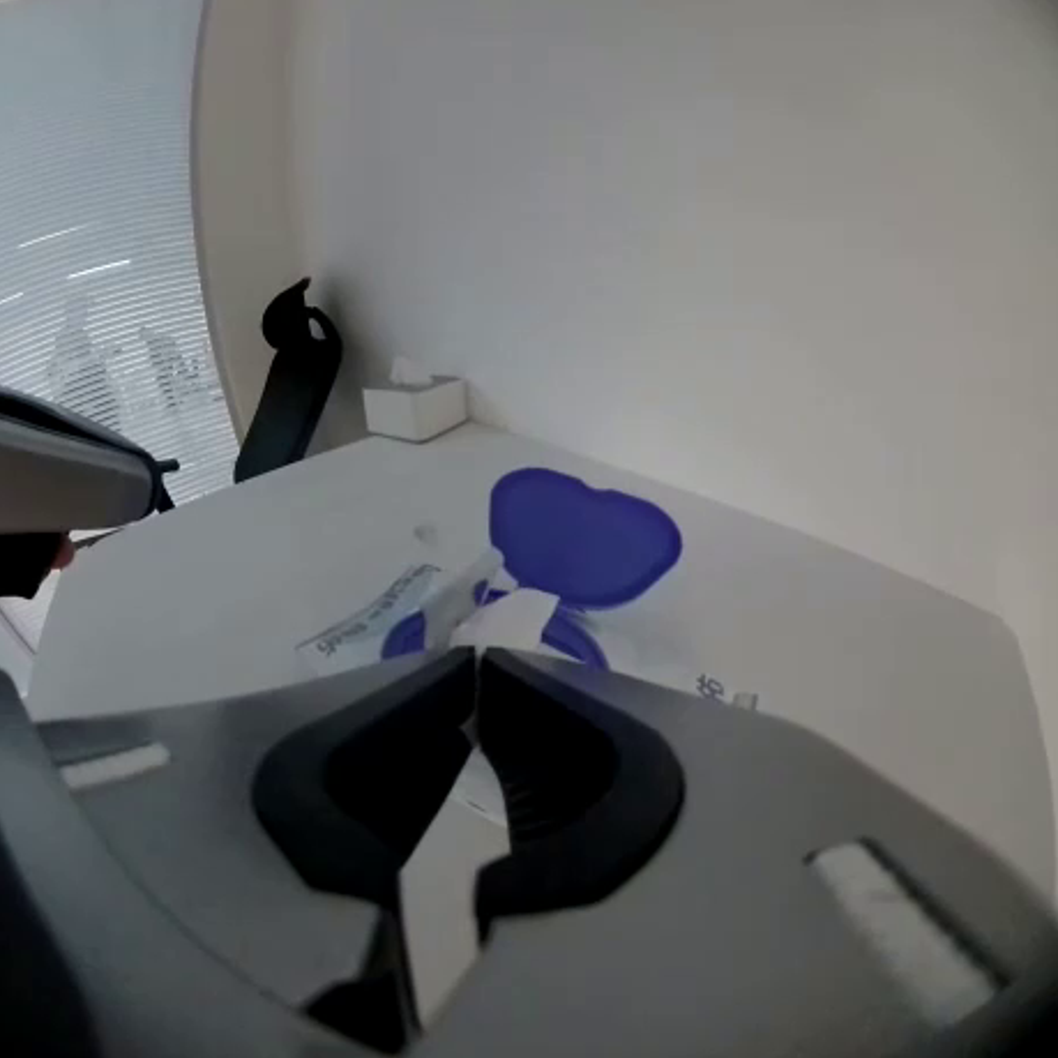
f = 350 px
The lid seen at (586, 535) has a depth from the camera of 190mm.
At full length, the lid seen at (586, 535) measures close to 104mm.
